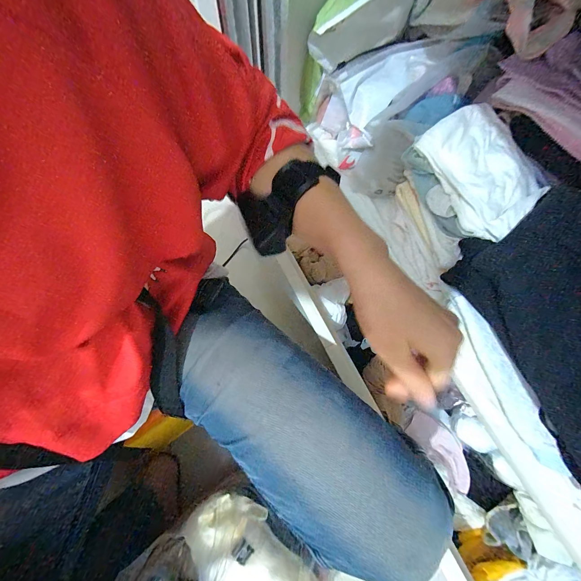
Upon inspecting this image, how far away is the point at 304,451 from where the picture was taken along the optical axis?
240 mm

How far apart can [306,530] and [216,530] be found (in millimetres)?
184

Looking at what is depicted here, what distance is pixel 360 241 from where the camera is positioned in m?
0.24

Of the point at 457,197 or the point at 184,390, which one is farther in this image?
the point at 457,197

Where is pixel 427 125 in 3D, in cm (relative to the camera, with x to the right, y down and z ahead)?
(18.6, -22.5, 37.8)

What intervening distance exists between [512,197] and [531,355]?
0.644 ft

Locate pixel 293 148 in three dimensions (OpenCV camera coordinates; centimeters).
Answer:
(0.3, -13.5, 26.3)

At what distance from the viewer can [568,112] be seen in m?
0.32

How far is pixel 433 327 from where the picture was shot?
0.21 meters

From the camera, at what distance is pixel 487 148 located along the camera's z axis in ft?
1.21

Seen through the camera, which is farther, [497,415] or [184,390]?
[497,415]

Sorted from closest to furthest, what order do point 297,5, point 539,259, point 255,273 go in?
1. point 539,259
2. point 297,5
3. point 255,273

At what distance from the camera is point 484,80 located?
1.244 feet

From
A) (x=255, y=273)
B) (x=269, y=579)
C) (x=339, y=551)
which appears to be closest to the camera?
(x=339, y=551)

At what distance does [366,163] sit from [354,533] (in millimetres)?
463

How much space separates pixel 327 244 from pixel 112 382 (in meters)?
0.25

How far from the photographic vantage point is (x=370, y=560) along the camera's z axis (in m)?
0.21

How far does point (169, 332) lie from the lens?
0.30 metres

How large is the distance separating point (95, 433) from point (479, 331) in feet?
1.40

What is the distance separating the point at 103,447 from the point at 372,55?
59.5 cm

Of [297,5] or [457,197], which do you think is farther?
[297,5]

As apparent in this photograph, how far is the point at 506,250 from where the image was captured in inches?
12.65

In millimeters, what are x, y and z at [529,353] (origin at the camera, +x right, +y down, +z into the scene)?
(253, 66, 294)
